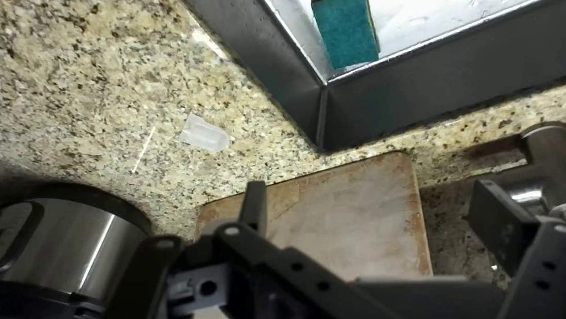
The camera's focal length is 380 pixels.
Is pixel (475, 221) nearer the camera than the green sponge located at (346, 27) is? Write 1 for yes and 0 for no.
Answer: 1
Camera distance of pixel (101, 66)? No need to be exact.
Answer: 45 cm.
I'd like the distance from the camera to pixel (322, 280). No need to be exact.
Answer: 9 cm.
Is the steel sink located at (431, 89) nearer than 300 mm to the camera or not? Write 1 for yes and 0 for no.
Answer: 0
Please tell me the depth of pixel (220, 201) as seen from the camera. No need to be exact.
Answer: 65 cm.
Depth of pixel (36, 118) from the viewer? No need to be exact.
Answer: 54 cm.
